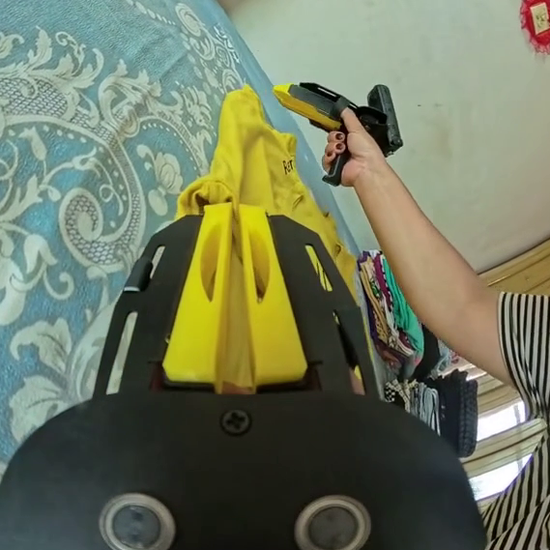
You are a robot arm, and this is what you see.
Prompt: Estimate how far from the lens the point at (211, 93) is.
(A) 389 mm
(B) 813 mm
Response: A

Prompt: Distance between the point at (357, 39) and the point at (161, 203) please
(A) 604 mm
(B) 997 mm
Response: B

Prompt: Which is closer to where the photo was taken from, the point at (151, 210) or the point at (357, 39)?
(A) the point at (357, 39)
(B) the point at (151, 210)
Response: B

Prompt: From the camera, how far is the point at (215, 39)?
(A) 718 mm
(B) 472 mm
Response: B

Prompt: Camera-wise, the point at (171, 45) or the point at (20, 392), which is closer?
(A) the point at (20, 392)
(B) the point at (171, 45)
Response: A

